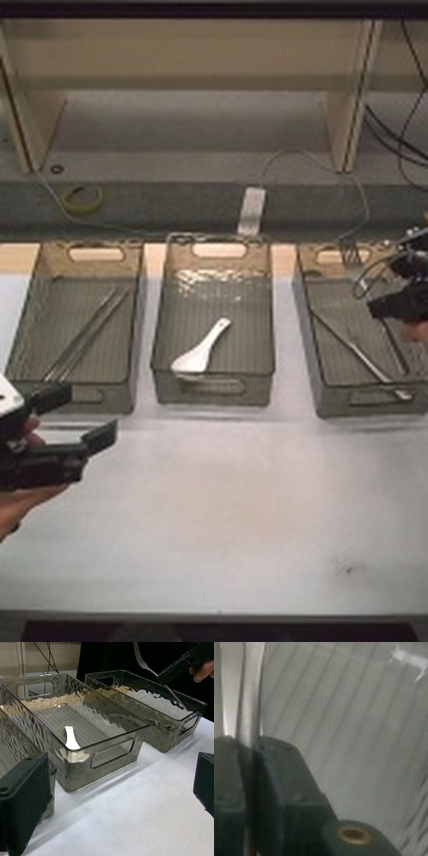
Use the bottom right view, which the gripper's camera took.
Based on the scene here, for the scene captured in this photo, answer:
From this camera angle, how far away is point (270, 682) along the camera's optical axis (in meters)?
0.23

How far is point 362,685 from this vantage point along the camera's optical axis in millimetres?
246

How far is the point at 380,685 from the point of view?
0.816 feet

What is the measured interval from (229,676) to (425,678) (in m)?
0.11

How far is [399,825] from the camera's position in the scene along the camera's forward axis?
0.735ft

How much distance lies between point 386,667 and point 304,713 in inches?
2.26

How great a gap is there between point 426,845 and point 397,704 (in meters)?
0.09

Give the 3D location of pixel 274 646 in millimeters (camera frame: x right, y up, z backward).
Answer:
(-28, 61, -242)

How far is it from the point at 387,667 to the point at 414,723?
0.119ft

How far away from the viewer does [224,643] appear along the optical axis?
23.1 cm

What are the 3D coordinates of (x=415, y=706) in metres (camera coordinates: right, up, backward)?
(0.051, 0.024, -0.249)

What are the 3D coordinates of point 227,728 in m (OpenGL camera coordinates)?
(-0.050, 0.011, -0.217)

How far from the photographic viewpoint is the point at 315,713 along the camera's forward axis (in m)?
0.23

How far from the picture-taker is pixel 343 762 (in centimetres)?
22.9

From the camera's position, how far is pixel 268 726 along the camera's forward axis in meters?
0.23

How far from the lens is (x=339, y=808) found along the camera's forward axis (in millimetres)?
220
